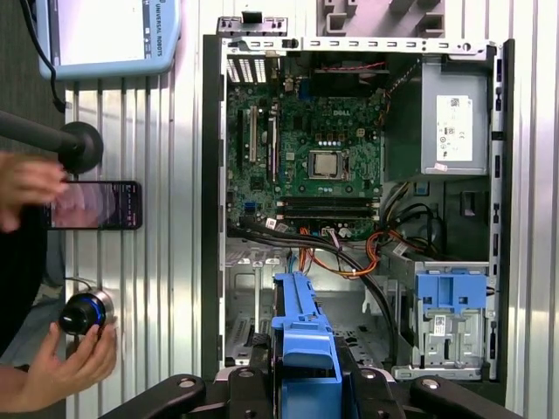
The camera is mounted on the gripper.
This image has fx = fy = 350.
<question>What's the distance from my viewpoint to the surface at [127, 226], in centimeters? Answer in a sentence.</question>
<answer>The z-distance from the camera to the surface at [127, 226] is 55.5 centimeters.</answer>
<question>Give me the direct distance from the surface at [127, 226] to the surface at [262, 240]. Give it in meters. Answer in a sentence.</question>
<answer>The segment joining the surface at [127, 226] and the surface at [262, 240] has a length of 0.232 meters.</answer>
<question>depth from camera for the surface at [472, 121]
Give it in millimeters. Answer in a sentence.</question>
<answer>Along the camera's viewing axis, the surface at [472, 121] is 407 millimeters out.</answer>
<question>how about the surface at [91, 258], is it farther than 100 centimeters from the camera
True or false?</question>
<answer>False.</answer>
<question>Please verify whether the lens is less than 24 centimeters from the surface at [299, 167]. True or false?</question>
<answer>False.</answer>
